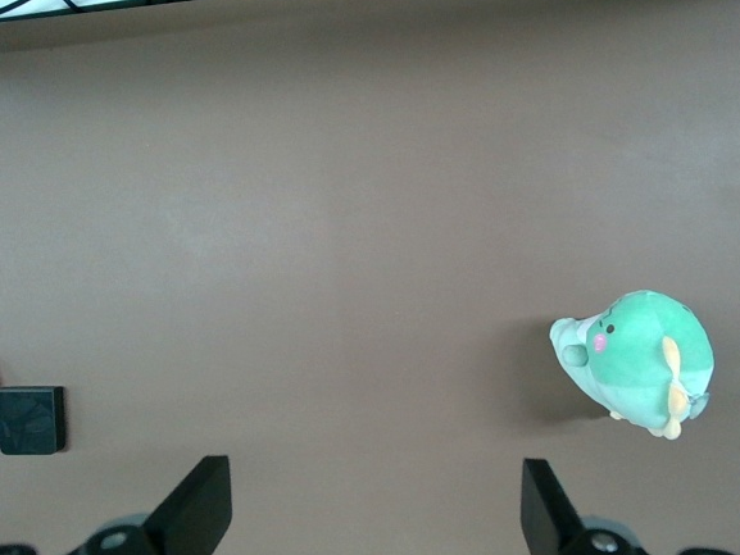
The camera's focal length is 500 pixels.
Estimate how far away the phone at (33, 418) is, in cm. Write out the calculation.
Real size ~ 8.7 cm
Endpoints: (33, 386), (33, 455)
Apparent size = 455 - 386 = 69 px
Depth = focal length * real size / apparent size = 500 * 8.7 / 69 = 63.0 cm
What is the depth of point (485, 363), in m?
0.60
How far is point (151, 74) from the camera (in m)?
0.60
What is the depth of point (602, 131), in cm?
58.5
